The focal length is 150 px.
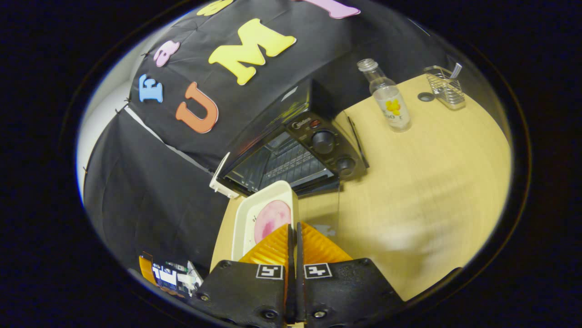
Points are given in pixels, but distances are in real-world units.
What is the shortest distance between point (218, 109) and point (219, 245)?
31.18 inches

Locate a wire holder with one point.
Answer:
(445, 84)

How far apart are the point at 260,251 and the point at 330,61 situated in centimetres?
66.1

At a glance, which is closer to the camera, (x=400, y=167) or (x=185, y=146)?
(x=400, y=167)

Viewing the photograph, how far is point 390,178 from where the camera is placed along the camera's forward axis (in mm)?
234

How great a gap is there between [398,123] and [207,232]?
1290mm

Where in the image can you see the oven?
(295, 155)

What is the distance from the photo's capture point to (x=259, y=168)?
1.573ft

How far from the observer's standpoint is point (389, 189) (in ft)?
0.729

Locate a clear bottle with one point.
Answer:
[388,98]

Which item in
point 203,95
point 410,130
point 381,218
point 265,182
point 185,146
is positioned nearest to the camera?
point 381,218

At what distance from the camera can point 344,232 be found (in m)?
0.235

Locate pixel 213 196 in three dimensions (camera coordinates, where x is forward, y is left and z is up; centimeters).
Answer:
(96.2, 58.0, -24.4)

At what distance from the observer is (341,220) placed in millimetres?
257

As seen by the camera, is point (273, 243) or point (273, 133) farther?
point (273, 133)

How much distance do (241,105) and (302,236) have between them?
0.712 m

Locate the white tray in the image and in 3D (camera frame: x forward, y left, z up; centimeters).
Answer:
(248,218), at (23.7, 7.7, -10.4)

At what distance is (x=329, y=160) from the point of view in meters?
0.261

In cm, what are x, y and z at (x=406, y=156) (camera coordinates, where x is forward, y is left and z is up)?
(22.6, -23.1, 2.3)

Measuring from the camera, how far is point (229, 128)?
735mm

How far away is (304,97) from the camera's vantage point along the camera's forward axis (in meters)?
0.221
